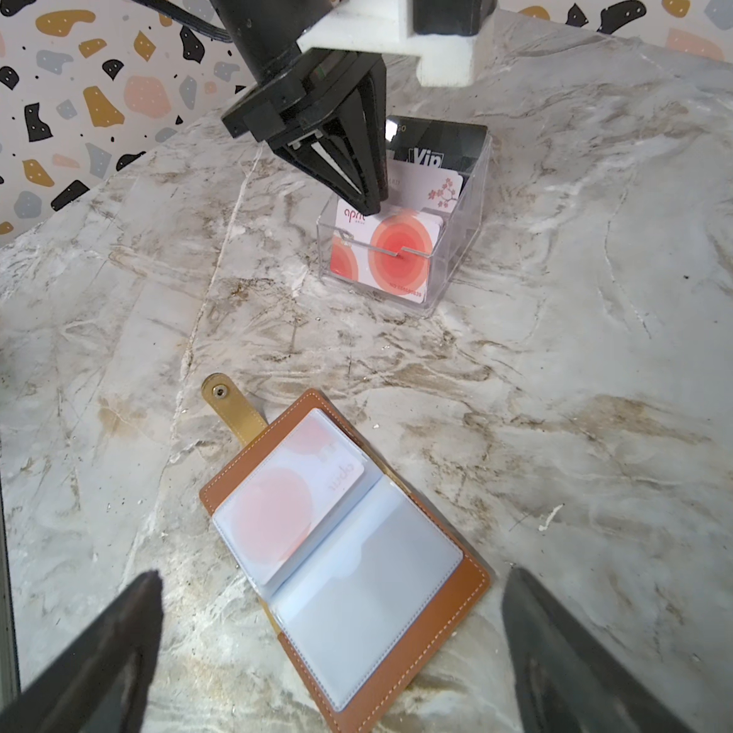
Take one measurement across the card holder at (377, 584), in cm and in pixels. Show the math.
Actual size: about 15.9 cm
Opposite edges: (230, 461), (424, 663)
Size in pixels = sqrt((424 - 230)^2 + (663 - 461)^2) = 280 px
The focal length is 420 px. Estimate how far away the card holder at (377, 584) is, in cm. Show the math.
Distance = focal length * actual size / size in pixels = 420 * 15.9 / 280 = 23.9 cm
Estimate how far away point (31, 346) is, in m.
0.427
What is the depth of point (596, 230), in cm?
31.6
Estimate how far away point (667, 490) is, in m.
0.221
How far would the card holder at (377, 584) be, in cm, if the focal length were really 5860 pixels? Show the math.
Distance = focal length * actual size / size in pixels = 5860 * 15.9 / 280 = 332.8 cm
